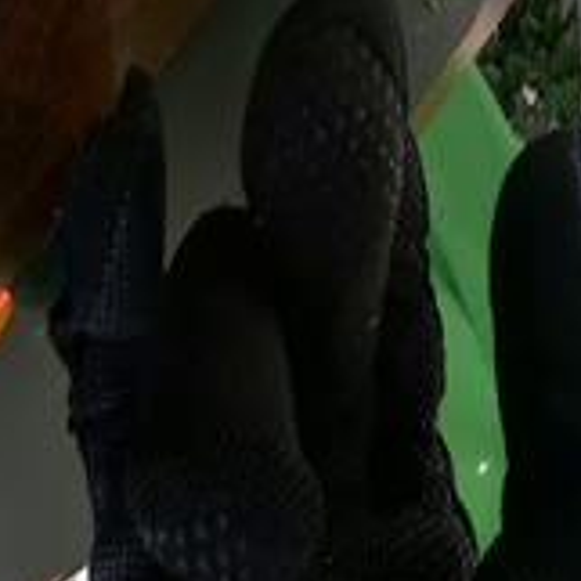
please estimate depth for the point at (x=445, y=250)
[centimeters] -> Approx. 116.2 centimetres
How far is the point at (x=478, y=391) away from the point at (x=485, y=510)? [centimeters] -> Approx. 17.8 centimetres
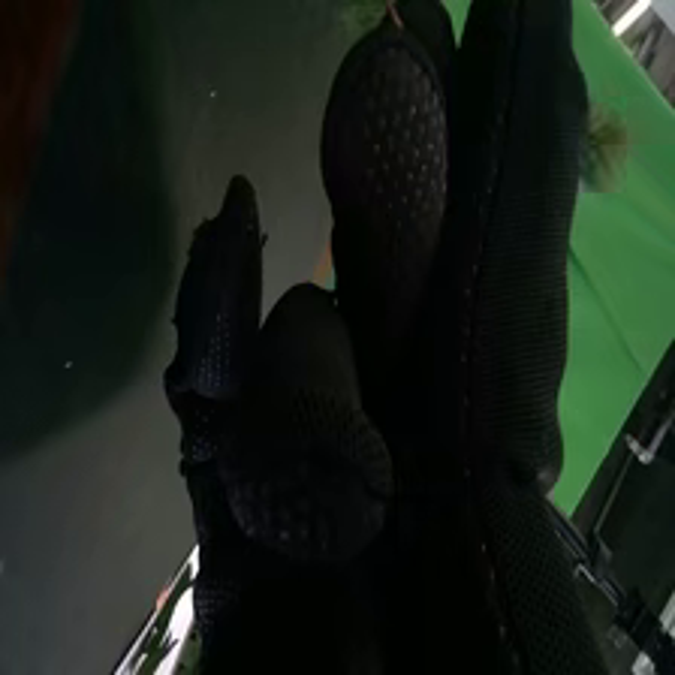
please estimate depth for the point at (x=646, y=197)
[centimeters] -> Approx. 94.6 centimetres
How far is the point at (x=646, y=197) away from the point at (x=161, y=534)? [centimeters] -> Approx. 124.9 centimetres
